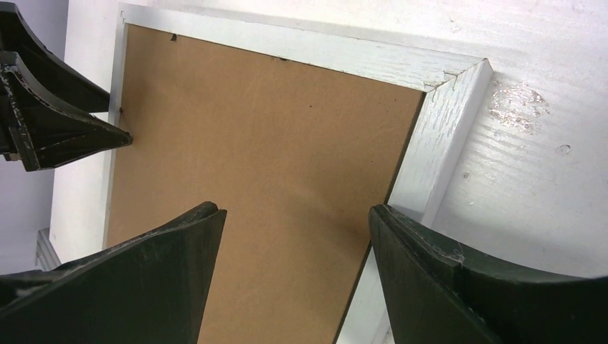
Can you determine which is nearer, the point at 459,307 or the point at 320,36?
the point at 459,307

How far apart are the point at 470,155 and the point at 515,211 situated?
0.030 meters

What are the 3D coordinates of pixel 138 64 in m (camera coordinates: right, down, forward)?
(-0.161, -0.106, 0.305)

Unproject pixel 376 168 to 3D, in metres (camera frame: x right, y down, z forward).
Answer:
(0.037, -0.001, 0.155)

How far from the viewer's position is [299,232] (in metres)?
0.190

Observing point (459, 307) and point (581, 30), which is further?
point (581, 30)

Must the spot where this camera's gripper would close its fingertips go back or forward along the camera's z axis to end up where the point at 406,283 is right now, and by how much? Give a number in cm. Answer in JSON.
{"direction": "back", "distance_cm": 4.7}

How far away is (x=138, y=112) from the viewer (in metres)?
0.312

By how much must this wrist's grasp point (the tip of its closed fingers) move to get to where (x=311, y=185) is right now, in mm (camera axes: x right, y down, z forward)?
(9, -10, 33)

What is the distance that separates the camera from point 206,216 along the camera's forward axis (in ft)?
0.415

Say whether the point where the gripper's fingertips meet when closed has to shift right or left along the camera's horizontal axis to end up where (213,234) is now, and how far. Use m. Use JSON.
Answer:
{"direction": "left", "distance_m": 0.036}

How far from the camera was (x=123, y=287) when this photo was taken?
68 mm

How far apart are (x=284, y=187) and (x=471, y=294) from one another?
141 mm

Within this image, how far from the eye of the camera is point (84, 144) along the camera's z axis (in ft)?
0.920

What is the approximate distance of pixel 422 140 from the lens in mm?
139

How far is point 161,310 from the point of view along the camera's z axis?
0.285 feet

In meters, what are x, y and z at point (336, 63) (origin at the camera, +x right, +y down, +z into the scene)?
(0.019, -0.058, 0.166)

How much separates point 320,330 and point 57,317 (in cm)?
15.6

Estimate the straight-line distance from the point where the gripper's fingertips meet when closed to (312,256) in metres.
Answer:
0.048

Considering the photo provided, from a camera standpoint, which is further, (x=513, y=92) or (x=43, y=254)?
(x=43, y=254)

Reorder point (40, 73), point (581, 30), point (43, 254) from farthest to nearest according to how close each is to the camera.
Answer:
point (43, 254) > point (40, 73) > point (581, 30)

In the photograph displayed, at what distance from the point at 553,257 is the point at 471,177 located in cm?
4.4

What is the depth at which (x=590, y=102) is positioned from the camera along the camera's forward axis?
0.115 meters

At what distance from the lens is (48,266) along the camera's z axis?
0.603m

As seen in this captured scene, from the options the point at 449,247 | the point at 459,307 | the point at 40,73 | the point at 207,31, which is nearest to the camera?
the point at 459,307

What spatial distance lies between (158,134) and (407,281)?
264 mm

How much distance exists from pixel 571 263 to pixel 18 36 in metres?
0.397
